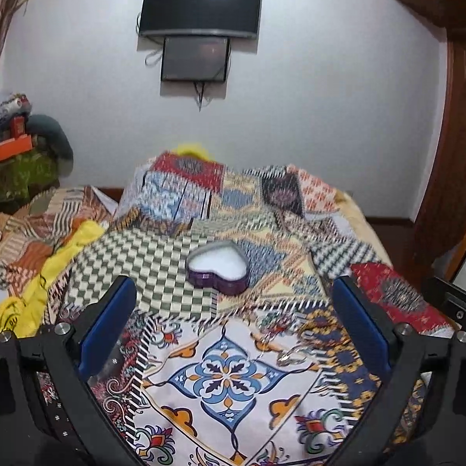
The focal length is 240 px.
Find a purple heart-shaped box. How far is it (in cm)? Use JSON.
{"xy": [219, 264], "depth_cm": 36.6}
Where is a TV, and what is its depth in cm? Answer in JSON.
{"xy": [189, 57], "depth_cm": 120.3}
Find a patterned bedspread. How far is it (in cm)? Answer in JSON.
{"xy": [258, 377], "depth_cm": 19.3}
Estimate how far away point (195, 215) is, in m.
0.641
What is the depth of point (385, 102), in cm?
144.7
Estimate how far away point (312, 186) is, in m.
0.856
